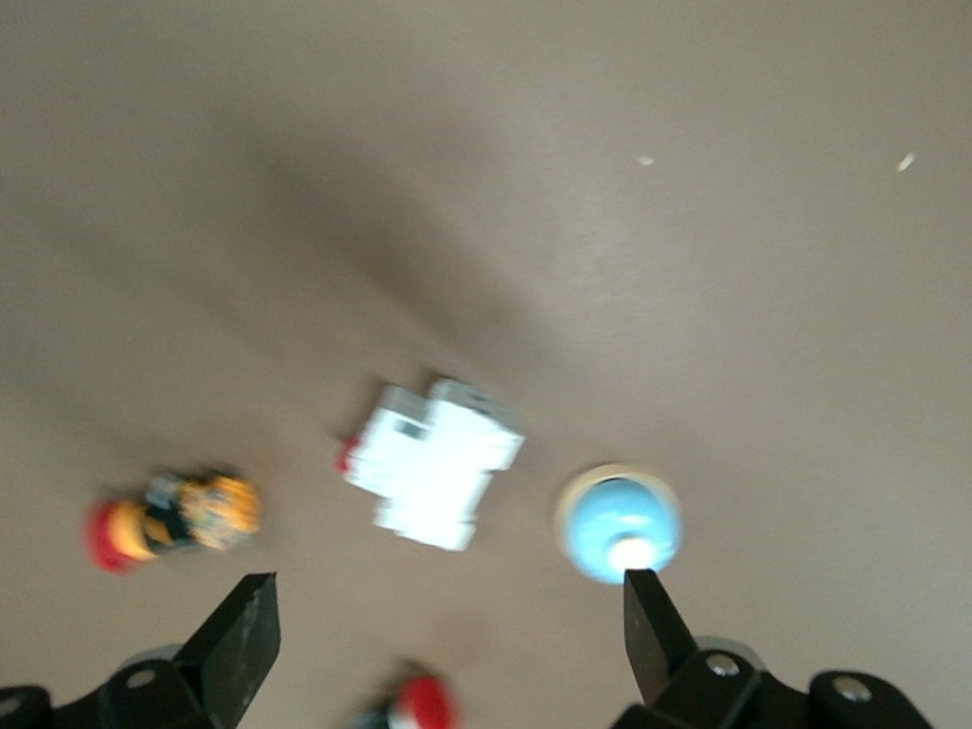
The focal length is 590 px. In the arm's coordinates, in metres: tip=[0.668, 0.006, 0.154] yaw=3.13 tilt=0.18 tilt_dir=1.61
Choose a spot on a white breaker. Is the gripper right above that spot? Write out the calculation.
White breaker: pixel (433, 463)
Spot straight below the gripper: (461, 417)
Gap right in the picture ≈ -0.015 m
Gap up in the picture ≈ -0.024 m
Picture right, in the arm's axes = (cos(yaw), sin(yaw)) = (cos(3.13), sin(3.13)) = (-1.000, 0.012)
Picture up, in the arm's axes = (-sin(yaw), cos(yaw)) = (-0.012, -1.000)
Move = gap right · picture right + gap up · picture up = -0.015 · (-1.000, 0.012) + (-0.024) · (-0.012, -1.000) = (0.015, 0.024) m
New position = tip + move = (0.668, 0.006) + (0.015, 0.024) = (0.683, 0.030) m
Distance to move = √(0.015² + 0.024²) = 0.028 m
Lined up (within 0.02 m)? 0.028 ≥ 0.02, so no
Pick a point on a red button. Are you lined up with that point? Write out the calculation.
Red button: pixel (418, 703)
Spot straight below the gripper: (461, 417)
Gap right in the picture ≈ -0.030 m
Gap up in the picture ≈ -0.184 m
Picture right, in the arm's axes = (cos(yaw), sin(yaw)) = (cos(3.13), sin(3.13)) = (-1.000, 0.012)
Picture up, in the arm's axes = (-sin(yaw), cos(yaw)) = (-0.012, -1.000)
Move = gap right · picture right + gap up · picture up = -0.030 · (-1.000, 0.012) + (-0.184) · (-0.012, -1.000) = (0.032, 0.184) m
New position = tip + move = (0.668, 0.006) + (0.032, 0.184) = (0.700, 0.190) m
Distance to move = √(0.032² + 0.184²) = 0.187 m
Lined up (within 0.02 m)? 0.187 ≥ 0.02, so no
